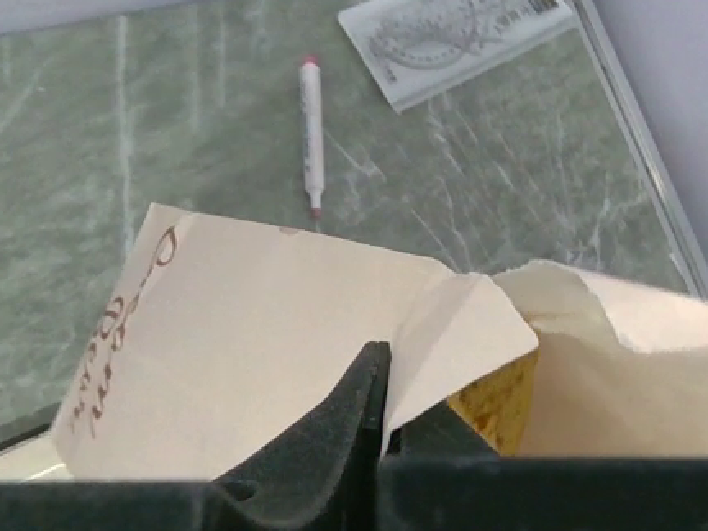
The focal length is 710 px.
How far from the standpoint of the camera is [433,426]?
9.5cm

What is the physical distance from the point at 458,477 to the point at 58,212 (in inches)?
17.39

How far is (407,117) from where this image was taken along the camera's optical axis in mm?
497

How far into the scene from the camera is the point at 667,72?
1.783 feet

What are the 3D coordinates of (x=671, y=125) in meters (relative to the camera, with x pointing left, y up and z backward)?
(-0.258, 0.114, -0.556)

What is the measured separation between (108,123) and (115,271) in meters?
0.093

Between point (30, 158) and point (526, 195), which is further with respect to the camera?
point (526, 195)

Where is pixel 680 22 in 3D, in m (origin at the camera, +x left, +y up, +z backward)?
(-0.248, 0.184, -0.517)

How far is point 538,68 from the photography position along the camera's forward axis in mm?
530

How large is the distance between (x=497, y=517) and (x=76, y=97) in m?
0.471

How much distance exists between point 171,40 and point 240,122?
0.069 meters

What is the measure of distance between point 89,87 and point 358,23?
7.17 inches

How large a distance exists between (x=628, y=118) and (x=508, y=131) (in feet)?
0.366

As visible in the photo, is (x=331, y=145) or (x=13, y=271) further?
(x=331, y=145)

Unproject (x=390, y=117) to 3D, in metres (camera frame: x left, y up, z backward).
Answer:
(-0.027, 0.103, -0.495)

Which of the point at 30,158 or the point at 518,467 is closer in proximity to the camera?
the point at 518,467

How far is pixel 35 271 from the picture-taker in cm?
42.6

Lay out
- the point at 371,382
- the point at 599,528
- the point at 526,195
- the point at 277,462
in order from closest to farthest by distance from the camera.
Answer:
1. the point at 599,528
2. the point at 277,462
3. the point at 371,382
4. the point at 526,195

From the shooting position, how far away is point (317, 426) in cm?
9.8

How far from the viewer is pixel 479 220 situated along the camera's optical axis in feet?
1.610

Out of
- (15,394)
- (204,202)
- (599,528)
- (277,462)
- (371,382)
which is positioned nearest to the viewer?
(599,528)

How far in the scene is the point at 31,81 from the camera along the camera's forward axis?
1.477 feet

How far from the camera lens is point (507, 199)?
0.499m
